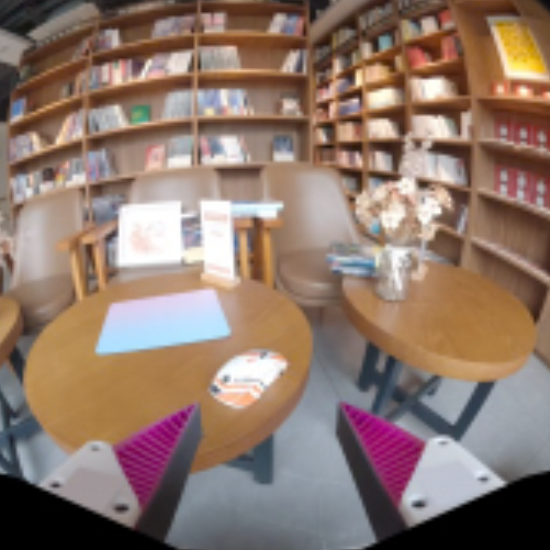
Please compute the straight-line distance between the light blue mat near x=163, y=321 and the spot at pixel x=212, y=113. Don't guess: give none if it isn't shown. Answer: 70.9 in.
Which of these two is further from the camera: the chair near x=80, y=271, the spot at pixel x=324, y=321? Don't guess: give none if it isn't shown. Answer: The spot at pixel x=324, y=321.
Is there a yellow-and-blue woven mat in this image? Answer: No.
